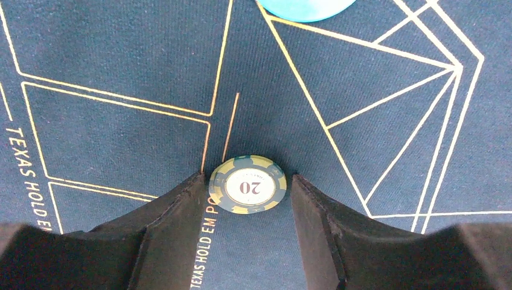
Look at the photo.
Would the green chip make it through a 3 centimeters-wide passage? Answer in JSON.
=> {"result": false}
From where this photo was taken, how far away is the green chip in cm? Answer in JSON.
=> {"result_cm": 14.2}
